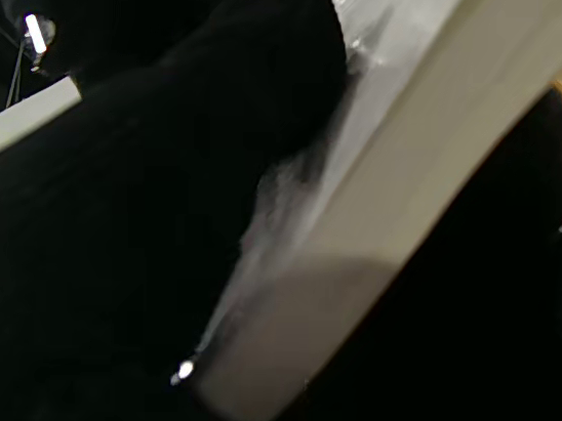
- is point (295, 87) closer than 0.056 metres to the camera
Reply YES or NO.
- NO
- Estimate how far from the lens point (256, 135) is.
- Approx. 0.078 metres
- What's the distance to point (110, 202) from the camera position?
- Approx. 0.066 metres
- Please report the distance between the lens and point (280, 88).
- Approx. 0.083 metres
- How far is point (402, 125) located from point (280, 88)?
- Approx. 0.021 metres
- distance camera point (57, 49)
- Approx. 0.214 metres
